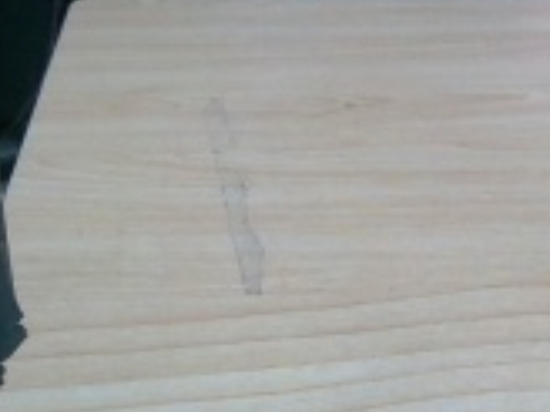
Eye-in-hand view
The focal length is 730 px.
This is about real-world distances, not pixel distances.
What's the straight distance from point 98,199 over to point 219,112? Answer: approx 9.1 centimeters
Has point 98,199 got more than 67 centimeters of space between it and the camera? Answer yes or no. Answer: no
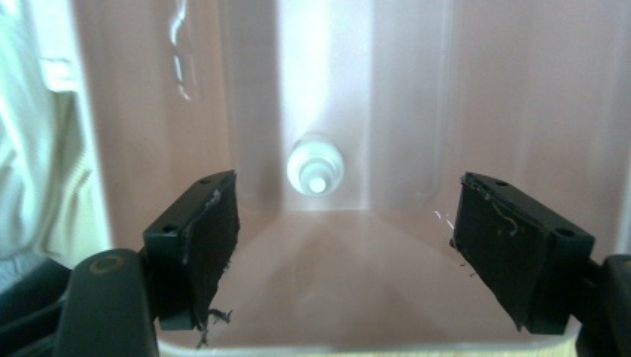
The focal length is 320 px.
What's the straight distance from point 322,213 over to point 331,195? Answer: approx 1.4 centimeters
Has point 241,201 got more than 30 centimeters of space between it and the camera? Answer yes or no. Answer: no
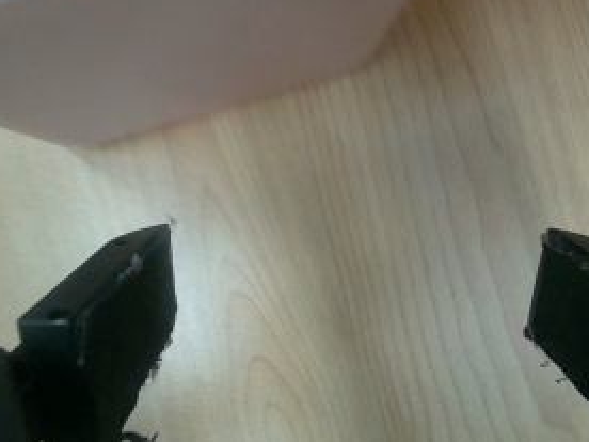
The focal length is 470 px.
What's the straight distance from point 161,13 over to point 133,201? Answer: approx 11.6 centimeters
Has point 212,167 got more than 30 centimeters of space between it and the camera? Answer yes or no. Answer: no
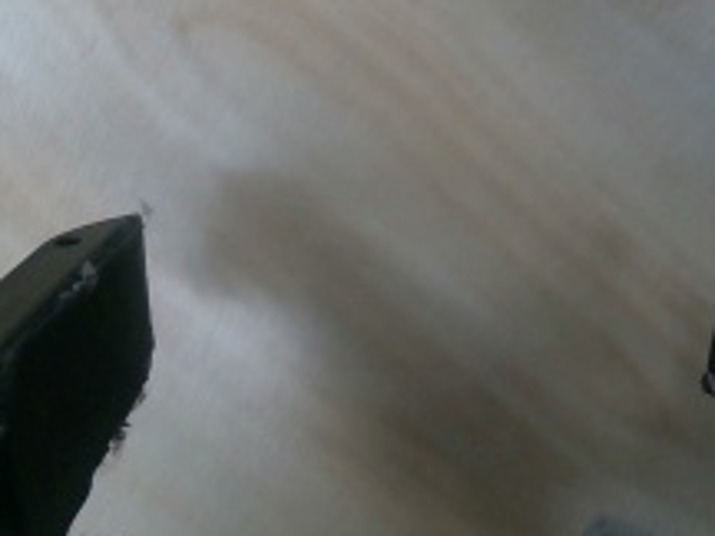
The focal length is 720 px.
What's the straight distance from point 104,302 over to point 173,21? Answer: approx 5.4 centimeters
Has point 362,223 got more than 30 centimeters of space between it and the camera? Answer yes or no. Answer: no
